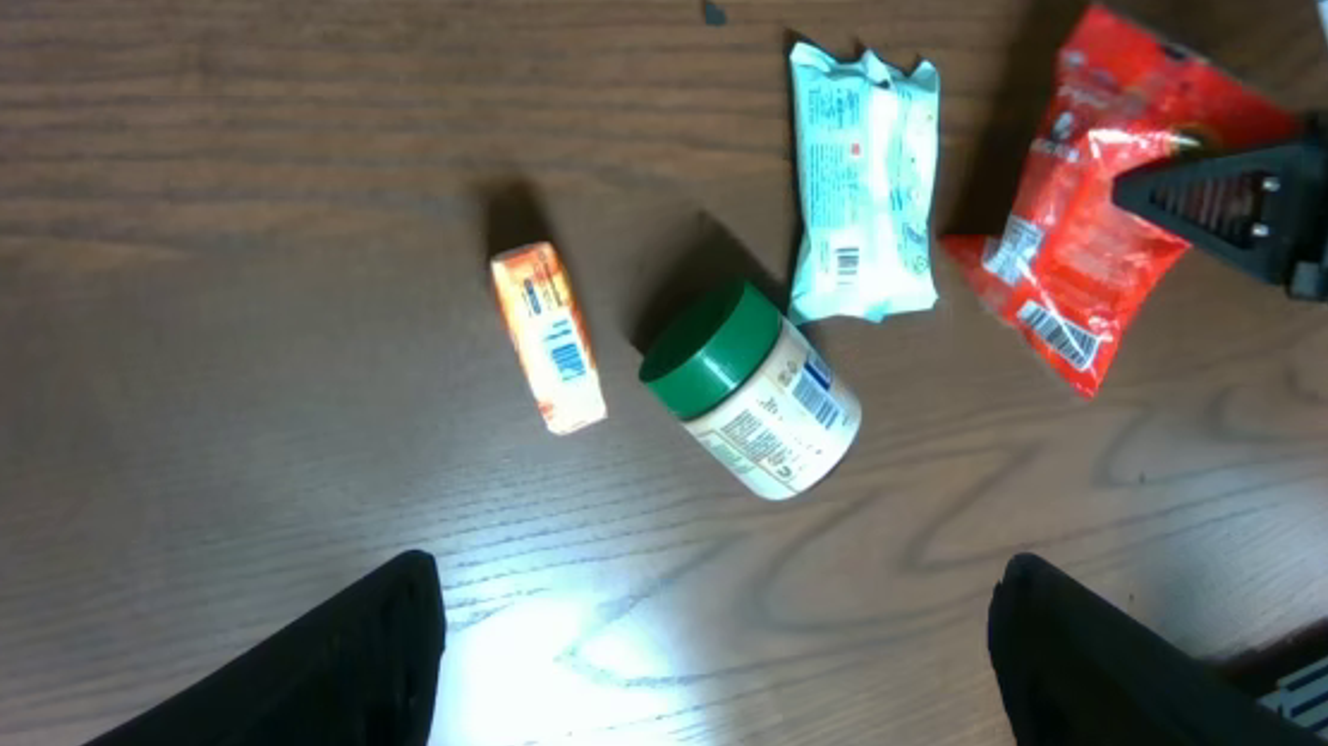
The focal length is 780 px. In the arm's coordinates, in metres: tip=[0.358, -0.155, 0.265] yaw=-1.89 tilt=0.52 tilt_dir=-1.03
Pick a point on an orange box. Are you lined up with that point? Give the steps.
Orange box: at (549, 333)
Going straight down, the gripper lands at: (496, 356)
Offset right in the image ≈ 0.015 m
Offset up in the image ≈ 0.015 m
Image right, in the arm's axes = (cos(yaw), sin(yaw)) = (cos(-1.89), sin(-1.89)) = (-0.314, -0.949)
Image up, in the arm's axes = (-sin(yaw), cos(yaw)) = (0.949, -0.314)
Move = offset right × image right + offset up × image up = 0.015 × (-0.314, -0.949) + 0.015 × (0.949, -0.314) = (0.010, -0.019) m
New position = tip + move = (0.358, -0.155) + (0.010, -0.019) = (0.368, -0.174) m
Distance to move = √(0.010² + (-0.019)²) = 0.021 m
Lined up (within 0.02 m)? 0.021 ≥ 0.02, so no
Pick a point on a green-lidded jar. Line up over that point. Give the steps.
Green-lidded jar: at (735, 371)
Going straight down, the gripper lands at: (496, 356)
Offset right in the image ≈ 0.088 m
Offset up in the image ≈ -0.001 m
Image right, in the arm's axes = (cos(yaw), sin(yaw)) = (cos(-1.89), sin(-1.89)) = (-0.314, -0.949)
Image up, in the arm's axes = (-sin(yaw), cos(yaw)) = (0.949, -0.314)
Move = offset right × image right + offset up × image up = 0.088 × (-0.314, -0.949) + (-0.001) × (0.949, -0.314) = (-0.029, -0.083) m
New position = tip + move = (0.358, -0.155) + (-0.029, -0.083) = (0.329, -0.238) m
Distance to move = √((-0.029)² + (-0.083)²) = 0.088 m
Lined up before the move (within 0.02 m)? 0.088 ≥ 0.02, so no
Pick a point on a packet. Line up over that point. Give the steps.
Packet: at (867, 106)
Going straight down, the gripper lands at: (496, 356)
Offset right in the image ≈ 0.170 m
Offset up in the image ≈ 0.119 m
Image right, in the arm's axes = (cos(yaw), sin(yaw)) = (cos(-1.89), sin(-1.89)) = (-0.314, -0.949)
Image up, in the arm's axes = (-sin(yaw), cos(yaw)) = (0.949, -0.314)
Move = offset right × image right + offset up × image up = 0.170 × (-0.314, -0.949) + 0.119 × (0.949, -0.314) = (0.060, -0.199) m
New position = tip + move = (0.358, -0.155) + (0.060, -0.199) = (0.418, -0.354) m
Distance to move = √(0.060² + (-0.199)²) = 0.208 m
Lined up before the move (within 0.02 m)? 0.208 ≥ 0.02, so no
